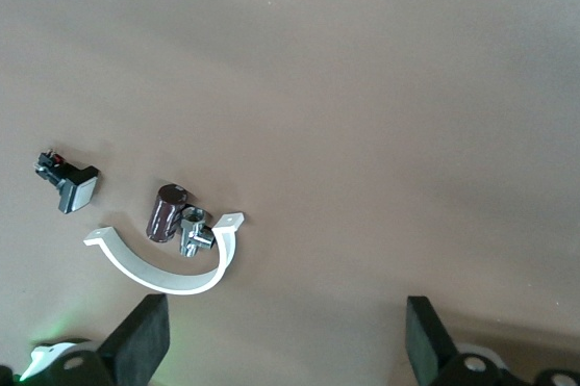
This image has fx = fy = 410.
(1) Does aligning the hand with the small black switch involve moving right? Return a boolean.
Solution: false
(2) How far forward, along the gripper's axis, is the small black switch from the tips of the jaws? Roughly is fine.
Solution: 25 centimetres
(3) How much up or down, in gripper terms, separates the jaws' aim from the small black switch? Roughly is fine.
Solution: up: 2 centimetres
